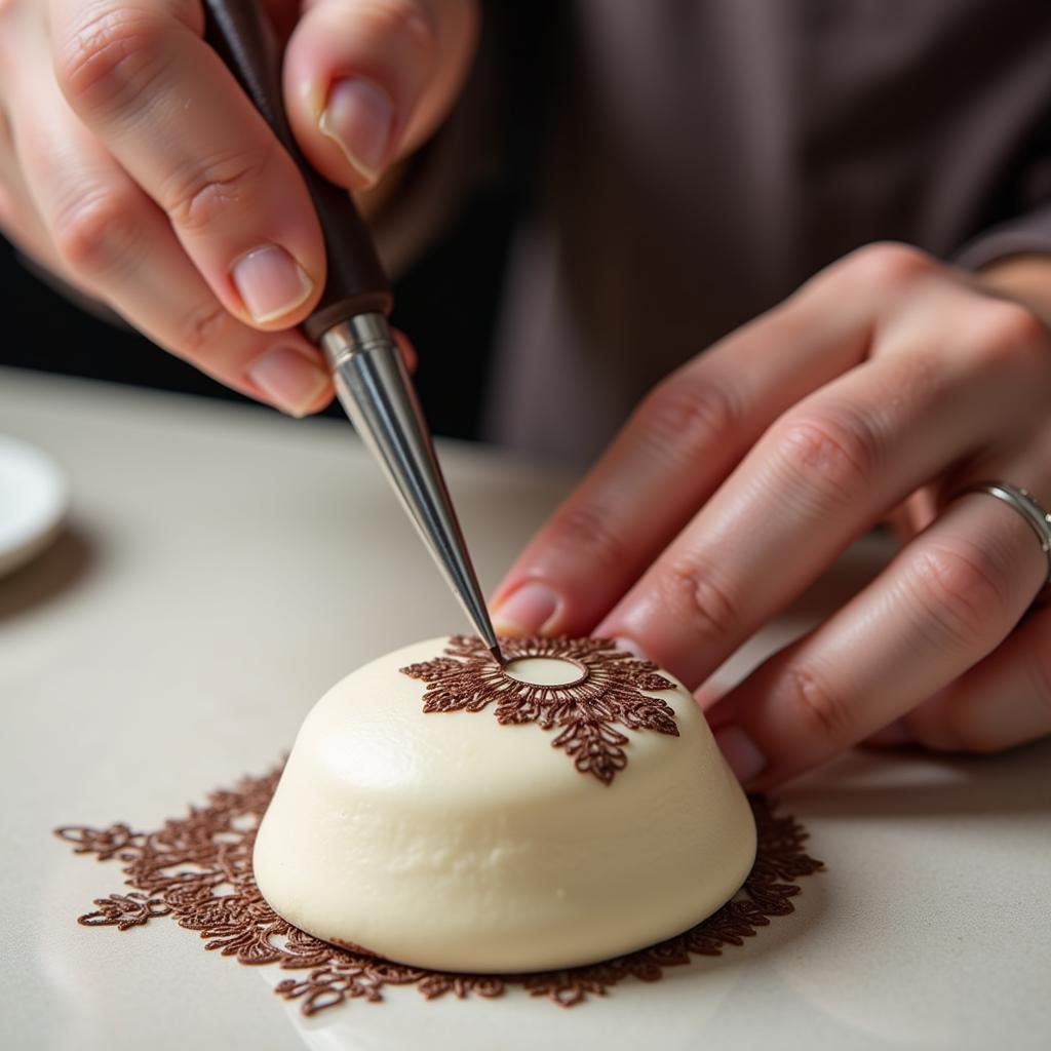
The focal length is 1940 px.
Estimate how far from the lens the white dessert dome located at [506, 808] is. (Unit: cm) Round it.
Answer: Along the camera's viewing axis, the white dessert dome located at [506, 808] is 30 centimetres out.
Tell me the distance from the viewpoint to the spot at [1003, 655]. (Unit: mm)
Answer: The camera sees the spot at [1003, 655] at a depth of 356 millimetres.
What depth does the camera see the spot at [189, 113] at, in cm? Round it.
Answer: The depth of the spot at [189, 113] is 33 centimetres.
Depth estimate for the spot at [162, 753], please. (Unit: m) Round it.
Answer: The spot at [162, 753] is at a depth of 0.37 metres.
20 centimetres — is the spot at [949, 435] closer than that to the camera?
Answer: No.
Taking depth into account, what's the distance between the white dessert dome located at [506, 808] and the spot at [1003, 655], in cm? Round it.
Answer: The distance separating the white dessert dome located at [506, 808] and the spot at [1003, 655] is roughly 11 centimetres.
